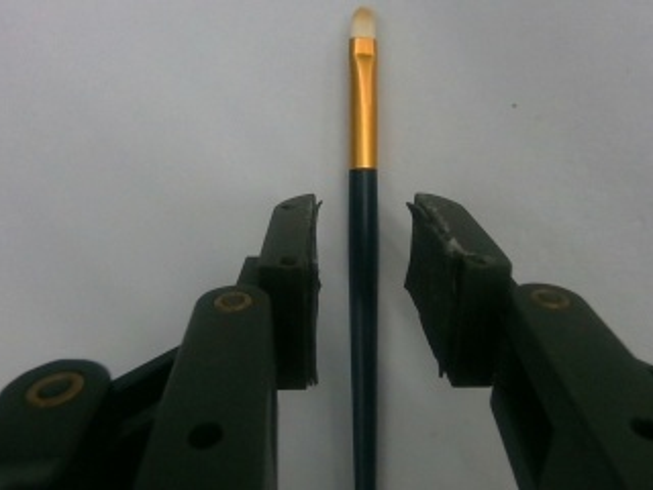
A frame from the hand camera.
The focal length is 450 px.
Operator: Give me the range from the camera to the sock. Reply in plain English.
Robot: I don't see the sock anywhere in the frame.
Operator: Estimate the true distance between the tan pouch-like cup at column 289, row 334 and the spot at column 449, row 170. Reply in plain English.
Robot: I can't find the tan pouch-like cup in this picture.
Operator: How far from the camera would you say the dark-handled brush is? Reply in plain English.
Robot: It's 11.9cm away.
